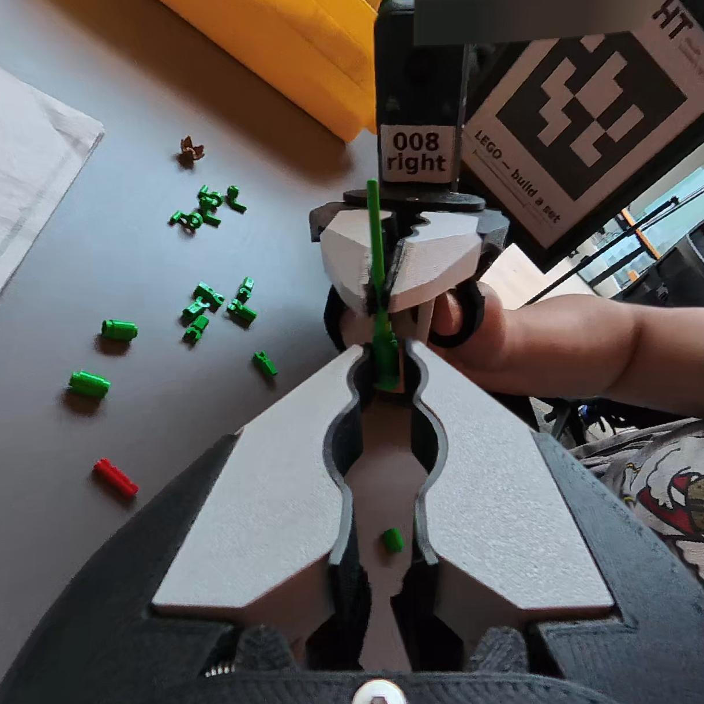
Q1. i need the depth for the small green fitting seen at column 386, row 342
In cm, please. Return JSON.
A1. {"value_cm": 13.4}

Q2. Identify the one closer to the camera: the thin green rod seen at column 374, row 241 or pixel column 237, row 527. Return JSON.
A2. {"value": "pixel column 237, row 527"}

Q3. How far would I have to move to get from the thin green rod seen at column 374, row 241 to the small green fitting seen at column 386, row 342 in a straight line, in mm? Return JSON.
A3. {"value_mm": 28}

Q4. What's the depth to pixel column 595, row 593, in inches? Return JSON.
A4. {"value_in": 2.4}

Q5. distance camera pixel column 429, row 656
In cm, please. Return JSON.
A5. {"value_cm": 18.7}

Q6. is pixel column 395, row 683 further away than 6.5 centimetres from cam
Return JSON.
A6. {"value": false}

